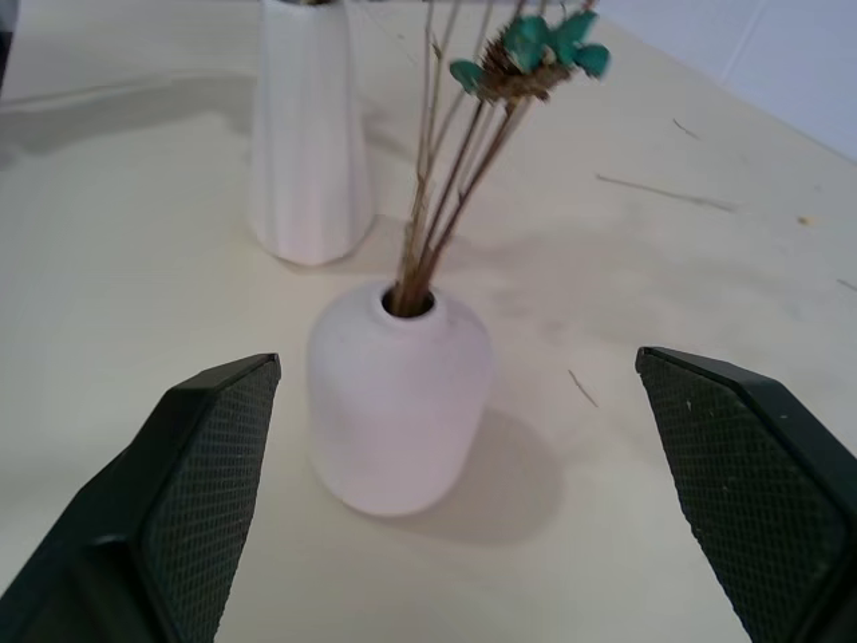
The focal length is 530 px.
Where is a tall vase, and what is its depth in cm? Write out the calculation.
Location: (311, 201)
Opposite edges: (253, 132), (362, 132)
Size in pixels = 362 - 253 = 109 px
True size: about 6.1 cm
Distance from the camera = focal length * true size / size in pixels = 530 * 6.1 / 109 = 29.7 cm
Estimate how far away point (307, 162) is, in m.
0.287
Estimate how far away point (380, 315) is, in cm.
18.1
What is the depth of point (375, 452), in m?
0.187
